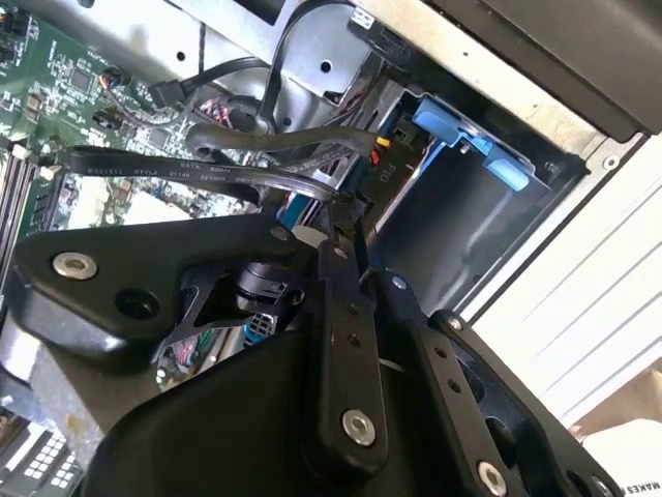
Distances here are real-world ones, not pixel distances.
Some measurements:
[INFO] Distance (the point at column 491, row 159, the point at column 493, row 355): 0.07m.
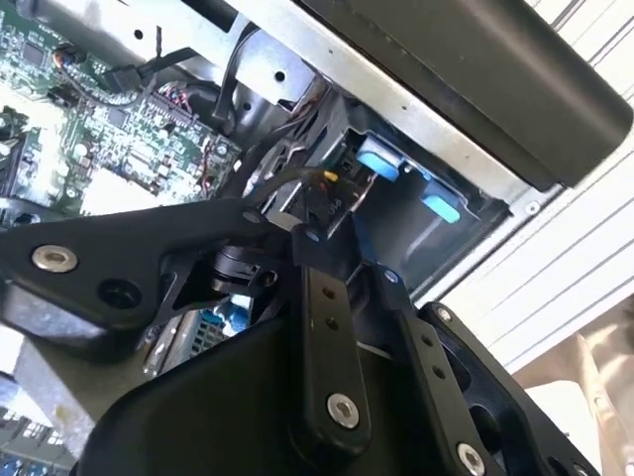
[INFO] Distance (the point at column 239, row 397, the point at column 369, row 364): 0.03m.
